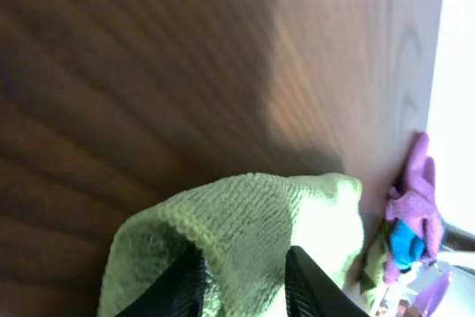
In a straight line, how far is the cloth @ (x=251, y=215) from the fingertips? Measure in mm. 16 mm
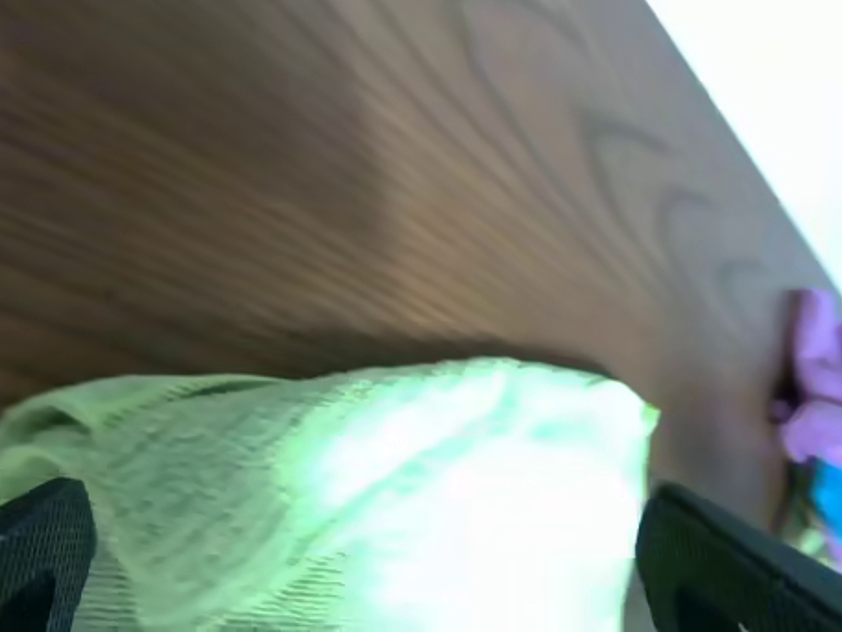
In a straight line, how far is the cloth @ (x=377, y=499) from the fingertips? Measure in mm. 91 mm
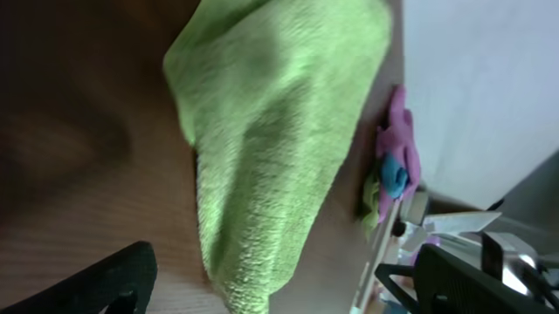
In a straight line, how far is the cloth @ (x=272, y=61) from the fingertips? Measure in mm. 104 mm
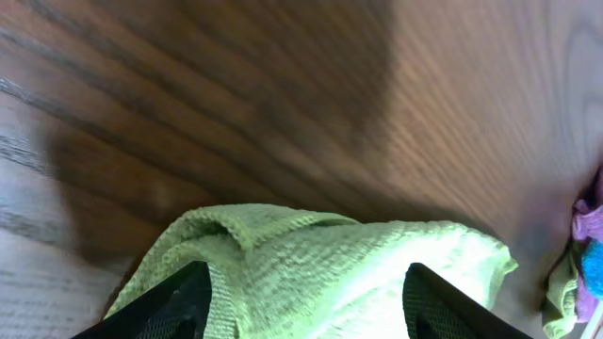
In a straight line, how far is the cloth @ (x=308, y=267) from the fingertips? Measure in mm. 9 mm
